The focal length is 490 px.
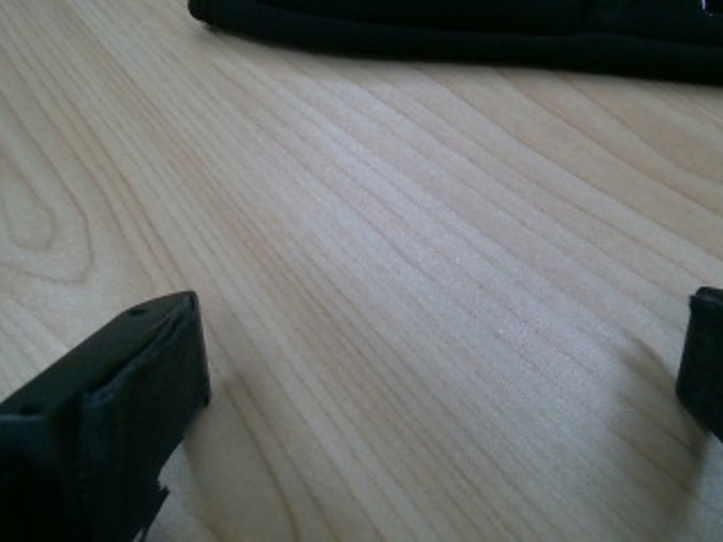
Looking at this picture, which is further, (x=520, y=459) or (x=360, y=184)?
(x=360, y=184)

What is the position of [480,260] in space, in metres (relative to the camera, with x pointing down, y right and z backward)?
(-0.002, 0.027, -0.111)

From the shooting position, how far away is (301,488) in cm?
9.2

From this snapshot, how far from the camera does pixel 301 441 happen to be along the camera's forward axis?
9.5 cm

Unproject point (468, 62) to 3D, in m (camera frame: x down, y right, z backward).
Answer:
(-0.061, 0.031, -0.141)

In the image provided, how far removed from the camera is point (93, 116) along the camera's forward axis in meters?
0.136

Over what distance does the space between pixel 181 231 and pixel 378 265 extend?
0.047 m

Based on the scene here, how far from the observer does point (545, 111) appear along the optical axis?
131 millimetres

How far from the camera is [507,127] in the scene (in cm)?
12.9

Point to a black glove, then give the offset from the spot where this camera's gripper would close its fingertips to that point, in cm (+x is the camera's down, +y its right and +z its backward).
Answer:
[529, 28], offset (-7.4, 3.0, -2.2)

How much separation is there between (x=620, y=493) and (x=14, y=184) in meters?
0.153

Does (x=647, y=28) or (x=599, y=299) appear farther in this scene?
(x=647, y=28)

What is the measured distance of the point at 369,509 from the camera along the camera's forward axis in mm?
89

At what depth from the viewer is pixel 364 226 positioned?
117 millimetres

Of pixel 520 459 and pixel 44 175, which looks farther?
pixel 44 175

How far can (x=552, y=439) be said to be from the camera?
0.305 ft

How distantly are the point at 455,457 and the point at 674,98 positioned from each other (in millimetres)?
116
